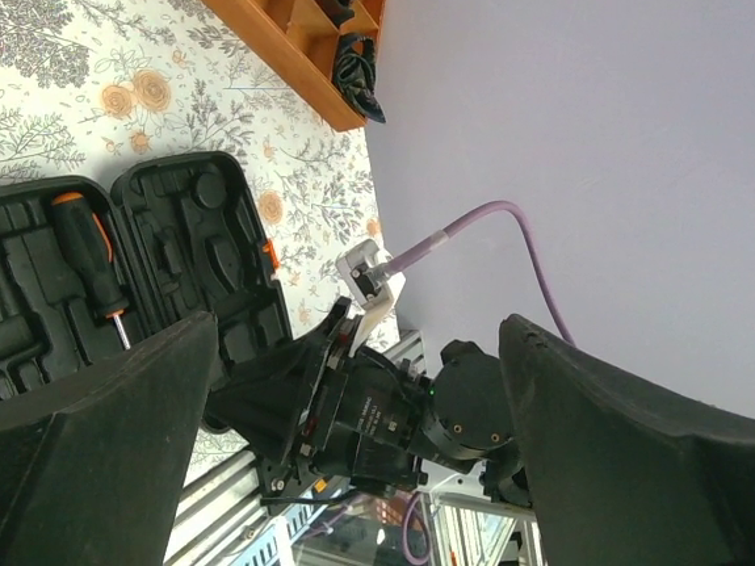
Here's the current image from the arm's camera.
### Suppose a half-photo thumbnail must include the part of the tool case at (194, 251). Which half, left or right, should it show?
Left.

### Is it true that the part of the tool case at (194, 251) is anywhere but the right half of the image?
Yes.

